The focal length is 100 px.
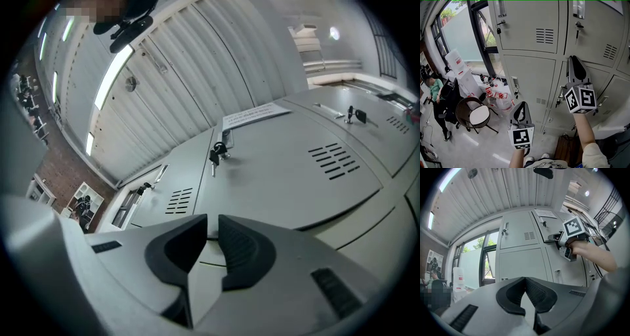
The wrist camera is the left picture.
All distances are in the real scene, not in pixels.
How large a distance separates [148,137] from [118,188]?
10.580 ft

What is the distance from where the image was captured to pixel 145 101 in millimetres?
1291

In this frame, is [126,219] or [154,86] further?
[126,219]

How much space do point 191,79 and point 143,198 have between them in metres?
1.49

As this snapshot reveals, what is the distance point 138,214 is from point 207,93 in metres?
1.50

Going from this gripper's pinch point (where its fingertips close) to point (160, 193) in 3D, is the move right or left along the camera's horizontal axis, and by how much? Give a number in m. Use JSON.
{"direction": "left", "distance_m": 0.152}

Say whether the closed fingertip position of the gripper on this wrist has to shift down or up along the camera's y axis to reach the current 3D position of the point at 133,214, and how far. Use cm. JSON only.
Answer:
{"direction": "down", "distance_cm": 12.0}

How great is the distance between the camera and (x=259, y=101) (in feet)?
3.79

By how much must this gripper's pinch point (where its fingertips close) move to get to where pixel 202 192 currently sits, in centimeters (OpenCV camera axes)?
(-0.8, -0.1, 8.9)

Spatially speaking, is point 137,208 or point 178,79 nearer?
point 137,208

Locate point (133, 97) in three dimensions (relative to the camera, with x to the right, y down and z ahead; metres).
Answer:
(-1.315, -1.180, 1.231)

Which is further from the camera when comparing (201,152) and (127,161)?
(127,161)

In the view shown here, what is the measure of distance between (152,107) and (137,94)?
34.3 cm

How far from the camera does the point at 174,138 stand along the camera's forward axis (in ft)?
5.78

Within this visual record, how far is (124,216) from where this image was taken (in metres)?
1.97

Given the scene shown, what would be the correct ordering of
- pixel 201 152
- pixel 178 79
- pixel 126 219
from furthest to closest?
1. pixel 126 219
2. pixel 178 79
3. pixel 201 152

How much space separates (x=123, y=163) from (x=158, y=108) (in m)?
2.30

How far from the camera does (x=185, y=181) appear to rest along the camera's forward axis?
256 millimetres

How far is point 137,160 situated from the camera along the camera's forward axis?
2.31 metres

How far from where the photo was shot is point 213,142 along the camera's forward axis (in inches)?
13.15

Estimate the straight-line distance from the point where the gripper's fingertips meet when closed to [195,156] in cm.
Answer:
25.1

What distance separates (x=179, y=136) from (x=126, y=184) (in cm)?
301.1

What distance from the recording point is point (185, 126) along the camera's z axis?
5.169ft

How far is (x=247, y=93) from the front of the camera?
1117 mm

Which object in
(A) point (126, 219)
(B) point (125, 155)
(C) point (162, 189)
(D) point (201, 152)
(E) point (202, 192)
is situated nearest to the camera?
(E) point (202, 192)

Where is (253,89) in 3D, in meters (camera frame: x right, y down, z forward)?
(0.570, -1.024, 1.064)

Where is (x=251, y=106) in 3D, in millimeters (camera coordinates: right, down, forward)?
(591, -861, 1223)
